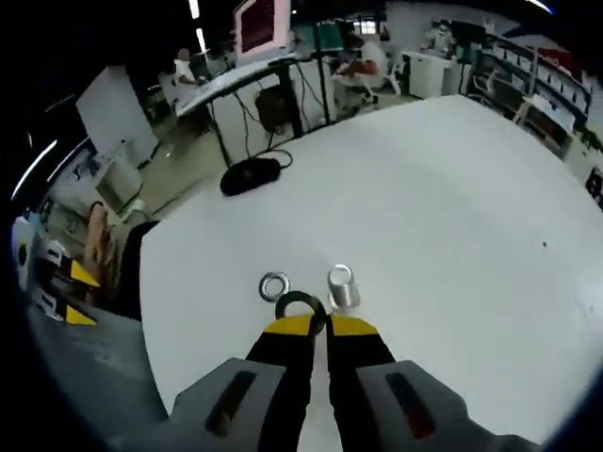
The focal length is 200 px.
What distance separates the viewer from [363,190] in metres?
0.279

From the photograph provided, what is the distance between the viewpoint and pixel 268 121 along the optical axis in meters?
1.792

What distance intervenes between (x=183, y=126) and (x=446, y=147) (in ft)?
16.746

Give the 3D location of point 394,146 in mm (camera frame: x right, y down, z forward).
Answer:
(150, -149, 338)

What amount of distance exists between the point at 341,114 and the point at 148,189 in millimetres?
2880

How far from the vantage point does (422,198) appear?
9.93 inches

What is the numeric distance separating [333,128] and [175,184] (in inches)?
93.48

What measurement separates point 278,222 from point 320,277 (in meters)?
0.100

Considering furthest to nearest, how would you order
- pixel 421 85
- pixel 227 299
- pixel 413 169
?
pixel 421 85, pixel 413 169, pixel 227 299

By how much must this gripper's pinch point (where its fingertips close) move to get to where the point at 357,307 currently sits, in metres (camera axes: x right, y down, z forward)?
(0.031, 0.027, 0.056)

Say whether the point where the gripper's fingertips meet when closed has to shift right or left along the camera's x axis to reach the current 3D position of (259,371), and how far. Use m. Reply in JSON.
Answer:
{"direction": "left", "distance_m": 0.030}

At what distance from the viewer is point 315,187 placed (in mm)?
299

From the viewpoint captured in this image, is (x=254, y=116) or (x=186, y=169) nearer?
(x=254, y=116)

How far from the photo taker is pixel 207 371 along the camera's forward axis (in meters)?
0.155

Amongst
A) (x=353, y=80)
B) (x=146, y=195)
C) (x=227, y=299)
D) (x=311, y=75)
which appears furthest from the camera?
(x=146, y=195)

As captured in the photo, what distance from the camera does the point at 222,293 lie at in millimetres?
216

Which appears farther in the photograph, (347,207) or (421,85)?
(421,85)

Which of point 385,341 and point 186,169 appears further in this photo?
point 186,169

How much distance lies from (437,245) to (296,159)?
278mm

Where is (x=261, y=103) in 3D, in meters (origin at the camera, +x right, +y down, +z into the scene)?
(-0.510, -1.152, 1.583)

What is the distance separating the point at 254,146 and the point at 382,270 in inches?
75.06

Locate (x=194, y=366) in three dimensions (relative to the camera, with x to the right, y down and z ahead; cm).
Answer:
(-14.3, 16.8, 15.8)

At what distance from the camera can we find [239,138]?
5.492 ft

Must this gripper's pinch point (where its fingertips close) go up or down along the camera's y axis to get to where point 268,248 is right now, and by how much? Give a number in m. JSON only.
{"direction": "up", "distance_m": 0.026}

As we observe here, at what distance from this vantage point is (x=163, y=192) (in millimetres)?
1942

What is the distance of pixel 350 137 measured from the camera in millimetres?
380

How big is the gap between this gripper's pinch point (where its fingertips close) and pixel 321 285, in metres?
0.078
